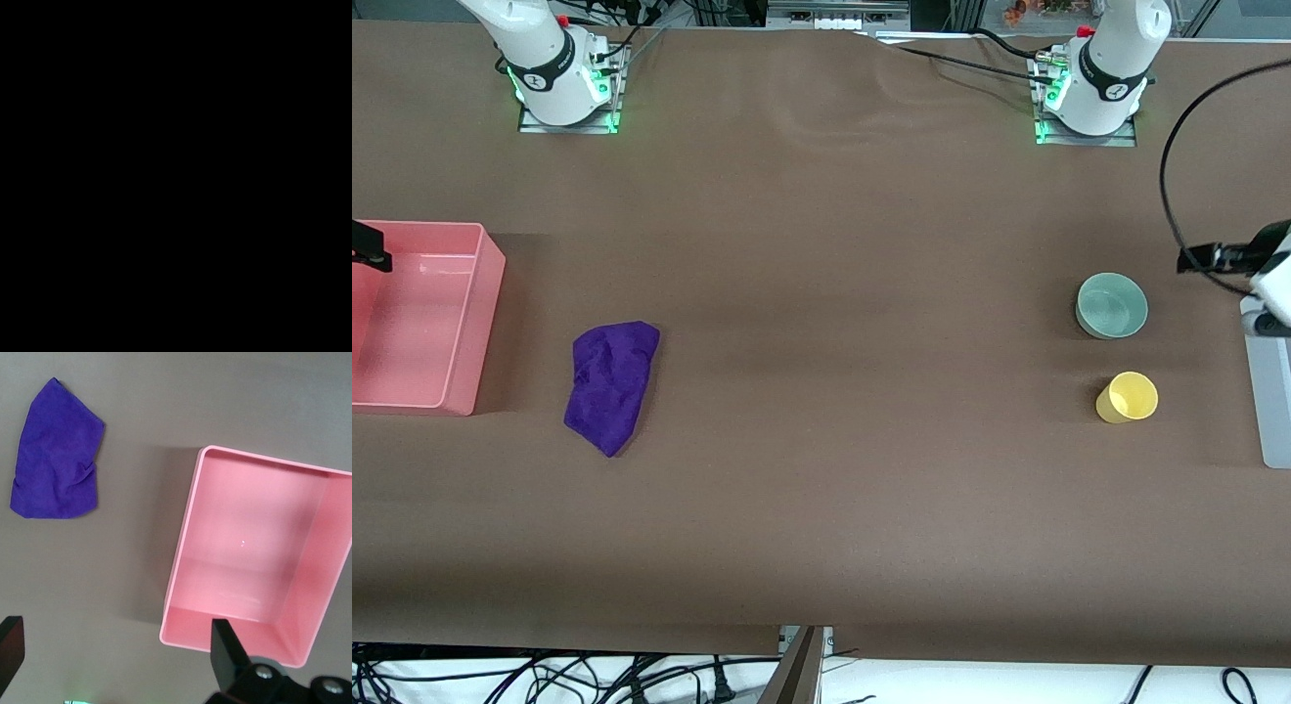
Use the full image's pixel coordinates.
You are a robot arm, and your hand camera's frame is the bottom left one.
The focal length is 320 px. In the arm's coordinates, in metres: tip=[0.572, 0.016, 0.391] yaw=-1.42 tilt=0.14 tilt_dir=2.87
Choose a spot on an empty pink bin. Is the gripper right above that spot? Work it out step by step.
Empty pink bin: pixel (337, 548)
Spot straight below the gripper: (146, 488)
Offset right in the image ≈ 0.291 m
Offset up in the image ≈ -0.081 m
Image right, in the arm's axes = (cos(yaw), sin(yaw)) = (cos(-1.42), sin(-1.42)) = (0.150, -0.989)
Image up, in the arm's axes = (-sin(yaw), cos(yaw)) = (0.989, 0.150)
Move = offset right × image right + offset up × image up = 0.291 × (0.150, -0.989) + (-0.081) × (0.989, 0.150) = (-0.036, -0.300) m
Target = tip + move = (0.572, 0.016) + (-0.036, -0.300) = (0.536, -0.284) m
Distance to move = √((-0.036)² + (-0.300)²) = 0.302 m
Lined up (within 0.02 m)? 0.302 ≥ 0.02, so no
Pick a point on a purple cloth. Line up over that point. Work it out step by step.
Purple cloth: pixel (57, 454)
Spot straight below the gripper: (146, 488)
Offset right in the image ≈ -0.144 m
Offset up in the image ≈ 0.061 m
Image right, in the arm's axes = (cos(yaw), sin(yaw)) = (cos(-1.42), sin(-1.42)) = (0.150, -0.989)
Image up, in the arm's axes = (-sin(yaw), cos(yaw)) = (0.989, 0.150)
Move = offset right × image right + offset up × image up = -0.144 × (0.150, -0.989) + 0.061 × (0.989, 0.150) = (0.039, 0.152) m
Target = tip + move = (0.572, 0.016) + (0.039, 0.152) = (0.611, 0.168) m
Distance to move = √(0.039² + 0.152²) = 0.157 m
Lined up to begin with (within 0.02 m)? 0.157 ≥ 0.02, so no
